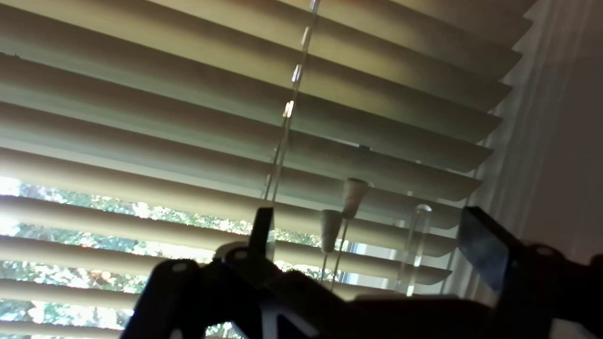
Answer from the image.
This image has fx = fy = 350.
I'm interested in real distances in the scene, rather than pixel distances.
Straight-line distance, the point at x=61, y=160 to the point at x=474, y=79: 8.9 inches.
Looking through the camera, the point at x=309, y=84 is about 7.3 inches away.
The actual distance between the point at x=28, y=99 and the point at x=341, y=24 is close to 6.0 inches.
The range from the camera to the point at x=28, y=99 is 6.1 inches.
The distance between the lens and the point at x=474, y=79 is 8.2 inches.
